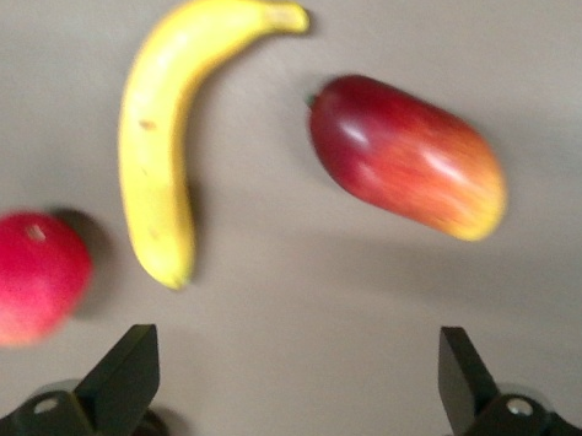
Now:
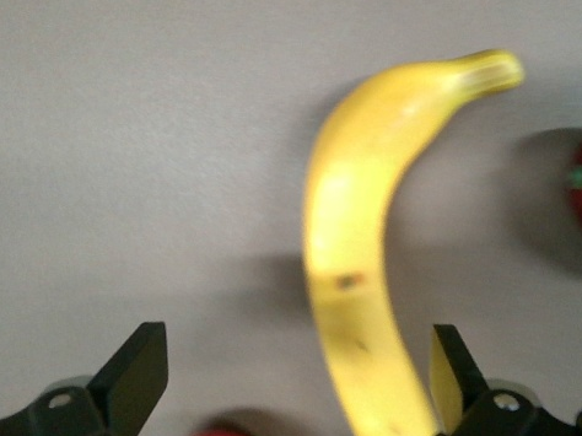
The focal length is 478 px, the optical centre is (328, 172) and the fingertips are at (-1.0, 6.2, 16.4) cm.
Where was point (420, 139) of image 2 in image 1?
[223, 47]
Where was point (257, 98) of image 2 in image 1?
out of view
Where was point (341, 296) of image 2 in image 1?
[139, 135]
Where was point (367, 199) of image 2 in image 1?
[174, 76]
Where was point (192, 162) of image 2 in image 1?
[80, 25]
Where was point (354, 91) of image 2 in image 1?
[188, 0]
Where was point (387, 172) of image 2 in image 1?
[194, 62]
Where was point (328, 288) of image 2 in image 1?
[132, 127]
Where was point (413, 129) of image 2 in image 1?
[218, 38]
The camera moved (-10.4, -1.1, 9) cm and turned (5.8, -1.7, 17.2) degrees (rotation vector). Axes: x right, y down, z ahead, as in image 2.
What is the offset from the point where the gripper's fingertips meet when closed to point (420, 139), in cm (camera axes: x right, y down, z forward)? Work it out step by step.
Match in image 1: (223, 47)
Lens distortion: small
With the camera's turn undone = (223, 47) rotated by (-5.8, 1.7, -17.2) degrees = (215, 131)
Disparity in x = 215 - 420 = -205 px
Pixels from centre = 215 - 328 = -113 px
Depth = (focal length * move right - pixels from centre * move ahead) / disparity = (478 * (-10.4) - (-113) * 9) / (-205) = (-4971.2 - (-1017)) / (-205) = -3954.2 / (-205) = 19.3 cm
Right of the camera = (x - centre x) * depth / focal length = (420 - 328) * 19.3 / 478 = 3.7 cm
Down from the camera = (y - centre y) * depth / focal length = (139 - 172) * 19.3 / 478 = -1.3 cm
From the fingertips = (right, down, depth) - fingertips = (3.7, -1.3, 19.3) - (-1.0, 6.2, 16.4) = (4.7, -7.5, 2.9) cm
If I closed now, would that point be between the fingertips? no
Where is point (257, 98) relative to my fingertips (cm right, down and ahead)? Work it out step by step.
Match in image 1: out of view, so can't triangulate
Depth by eye ≈ 22.2 cm
Right of the camera = (x - centre x) * depth / focal length = (257 - 328) * 22.2 / 478 = -3.3 cm
Down from the camera = (y - centre y) * depth / focal length = (98 - 172) * 22.2 / 478 = -3.4 cm
From the fingertips = (right, down, depth) - fingertips = (-3.3, -3.4, 22.2) - (-1.0, 6.2, 16.4) = (-2.3, -9.6, 5.8) cm
If I closed now, would that point be between the fingertips? no
